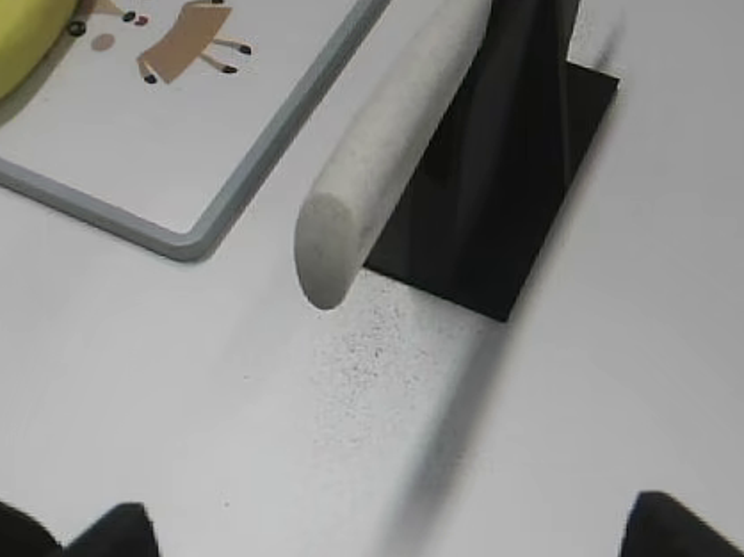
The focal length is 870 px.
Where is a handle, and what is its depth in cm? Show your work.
Pixel: (358, 187)
Edge pixels: (355, 121), (420, 158)
Size in pixels = √((420 - 355)² + (158 - 121)²) = 75 px
Real size ≈ 2.1 cm
Depth = focal length × real size / size in pixels = 870 × 2.1 / 75 = 24.4 cm
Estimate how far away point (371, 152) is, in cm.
23.1
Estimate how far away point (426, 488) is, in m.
0.345
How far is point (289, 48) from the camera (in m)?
0.441
